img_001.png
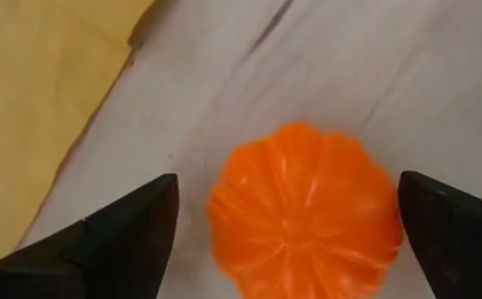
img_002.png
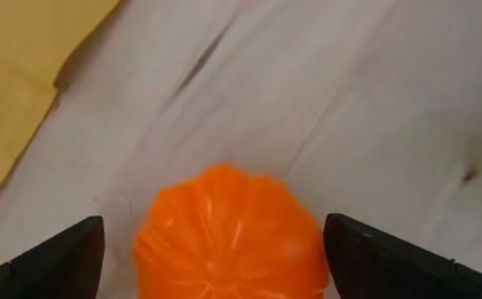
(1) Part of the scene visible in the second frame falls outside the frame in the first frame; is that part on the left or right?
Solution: Right
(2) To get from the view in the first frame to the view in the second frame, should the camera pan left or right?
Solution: Right
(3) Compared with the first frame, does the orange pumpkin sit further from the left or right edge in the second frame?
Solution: Right
